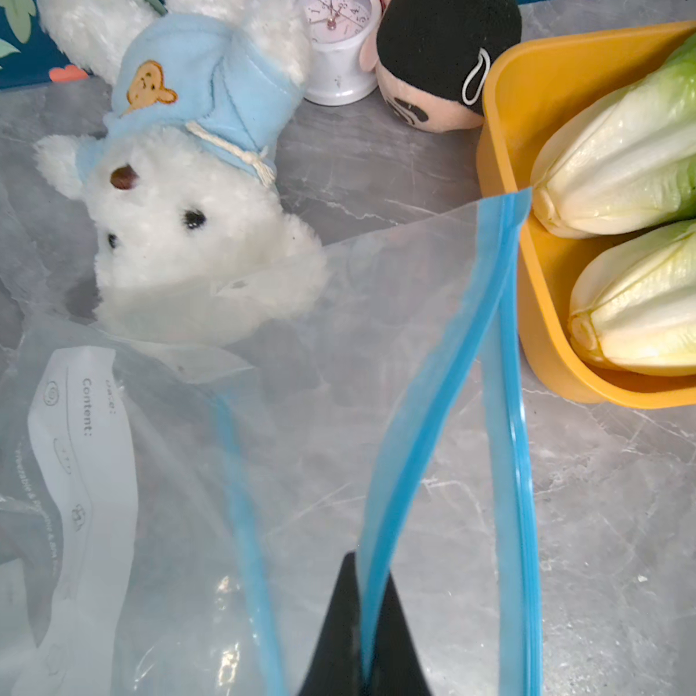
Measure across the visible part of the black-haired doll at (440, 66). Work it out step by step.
Real size ≈ 10.1 cm
Endpoints: (359, 66), (491, 66)
Size in the image = 491 − 359 = 132 px
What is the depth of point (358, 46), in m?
0.299
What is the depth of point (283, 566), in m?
0.247
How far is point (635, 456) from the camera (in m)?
0.276
